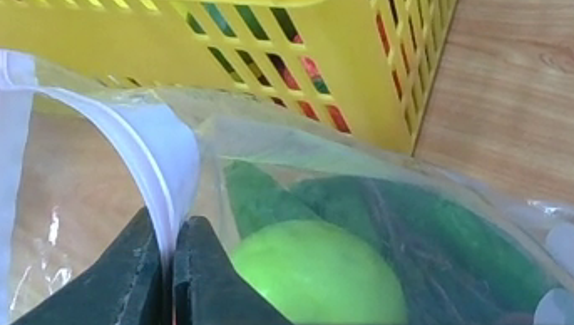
**State how much farther from the camera point x=385, y=74 is than point x=308, y=12. Reply in plain English.**
Seen from the camera, point x=385, y=74 lies further off than point x=308, y=12 by about 0.080 metres.

**how far away is point x=193, y=185 from the camera in this shot
Reply in plain English.**
In camera coordinates, point x=193, y=185 has a depth of 0.139 metres.

**Give the 3D distance separating point x=536, y=118 and point x=509, y=116. Reply in plain English.**
Between point x=536, y=118 and point x=509, y=116, the distance is 0.014 metres.

**What distance is point x=37, y=9 from the camera at? Reply in plain English.**
The range from the camera to point x=37, y=9 is 0.310 metres.

**Depth-wise, point x=399, y=67 or point x=536, y=118: which comes first? Reply in plain English.**
Looking at point x=399, y=67 and point x=536, y=118, what sits nearer the lens is point x=399, y=67.

**Distance of point x=509, y=116 from the lens? Reply in plain English.**
Point x=509, y=116 sits 0.434 metres from the camera.

**Not the pixel distance, the real one: how far is point x=37, y=9 from point x=399, y=67? Reply in plain English.**
Measured point to point, point x=37, y=9 and point x=399, y=67 are 0.170 metres apart.

